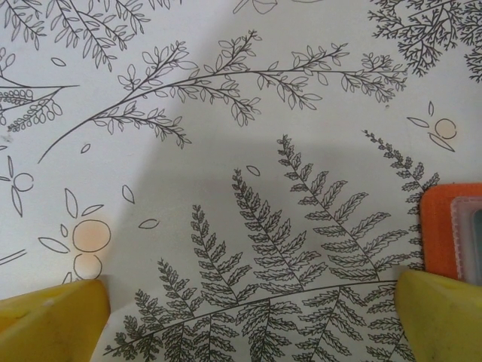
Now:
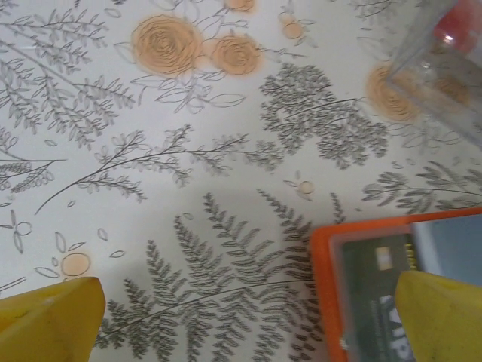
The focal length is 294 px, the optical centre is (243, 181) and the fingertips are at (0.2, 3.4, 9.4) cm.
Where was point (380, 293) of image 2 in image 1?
out of view
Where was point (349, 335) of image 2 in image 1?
out of view
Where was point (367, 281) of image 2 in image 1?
out of view
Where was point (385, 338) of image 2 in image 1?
out of view
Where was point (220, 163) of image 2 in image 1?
[303, 89]
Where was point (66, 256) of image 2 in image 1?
[79, 223]
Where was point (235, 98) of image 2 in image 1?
out of view
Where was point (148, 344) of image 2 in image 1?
[193, 360]
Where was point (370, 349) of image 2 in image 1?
out of view
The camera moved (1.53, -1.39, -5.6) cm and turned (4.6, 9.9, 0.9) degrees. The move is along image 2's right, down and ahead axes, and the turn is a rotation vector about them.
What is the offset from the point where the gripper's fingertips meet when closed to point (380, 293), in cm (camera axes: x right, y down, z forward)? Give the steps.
Same point in image 1: out of view, so can't triangulate
Depth ≈ 14.0 cm
Right of the camera = (x - centre x) × depth / focal length = (380 - 243) × 14.0 / 294 = 6.5 cm
Down from the camera = (y - centre y) × depth / focal length = (293 - 181) × 14.0 / 294 = 5.3 cm
From the fingertips = (right, down, depth) - fingertips = (6.5, 5.3, 14.0) - (0.2, 3.4, 9.4) = (6.3, 1.9, 4.6) cm
Would closing now pinch that exact spot? no
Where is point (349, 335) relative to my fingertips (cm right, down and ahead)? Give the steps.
Same point in image 1: out of view, so can't triangulate
Depth ≈ 13.3 cm
Right of the camera = (x - centre x) × depth / focal length = (349 - 243) × 13.3 / 294 = 4.8 cm
Down from the camera = (y - centre y) × depth / focal length = (335 - 181) × 13.3 / 294 = 7.0 cm
From the fingertips = (right, down, depth) - fingertips = (4.8, 7.0, 13.3) - (0.2, 3.4, 9.4) = (4.6, 3.6, 3.9) cm
Would closing now pinch that exact spot? no
